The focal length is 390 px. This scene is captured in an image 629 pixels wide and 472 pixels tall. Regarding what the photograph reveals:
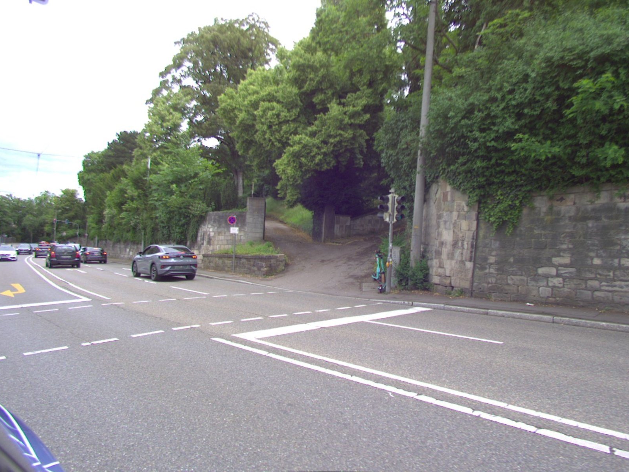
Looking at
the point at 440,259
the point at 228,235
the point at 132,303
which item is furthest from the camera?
the point at 228,235

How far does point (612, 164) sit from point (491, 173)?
2715mm

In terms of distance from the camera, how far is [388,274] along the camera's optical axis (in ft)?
42.2

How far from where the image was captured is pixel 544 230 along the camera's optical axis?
394 inches

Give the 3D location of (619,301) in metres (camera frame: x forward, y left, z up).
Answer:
(8.73, -7.00, -1.45)

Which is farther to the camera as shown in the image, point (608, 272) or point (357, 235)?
point (357, 235)

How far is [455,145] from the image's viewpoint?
11060mm

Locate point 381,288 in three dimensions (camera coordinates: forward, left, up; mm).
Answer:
(12774, -2203, -1662)

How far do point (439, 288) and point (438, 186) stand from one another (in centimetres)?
318

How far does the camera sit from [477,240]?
11.2 meters

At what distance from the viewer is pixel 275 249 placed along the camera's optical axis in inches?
895

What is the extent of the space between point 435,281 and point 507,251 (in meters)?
2.52

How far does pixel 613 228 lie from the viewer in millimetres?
8985

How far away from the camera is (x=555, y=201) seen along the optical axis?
990 cm

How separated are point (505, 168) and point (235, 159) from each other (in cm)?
4032

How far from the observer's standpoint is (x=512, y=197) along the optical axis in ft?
34.3

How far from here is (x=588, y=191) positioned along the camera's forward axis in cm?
944

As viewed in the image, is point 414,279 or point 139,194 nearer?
point 414,279

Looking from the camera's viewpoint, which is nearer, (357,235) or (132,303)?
(132,303)

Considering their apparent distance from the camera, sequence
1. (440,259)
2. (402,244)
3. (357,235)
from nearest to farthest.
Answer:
(440,259), (402,244), (357,235)

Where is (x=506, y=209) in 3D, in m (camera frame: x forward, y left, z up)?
(10.55, -5.25, 0.70)

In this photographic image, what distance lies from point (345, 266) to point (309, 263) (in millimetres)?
2145

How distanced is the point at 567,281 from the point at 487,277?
6.48 feet
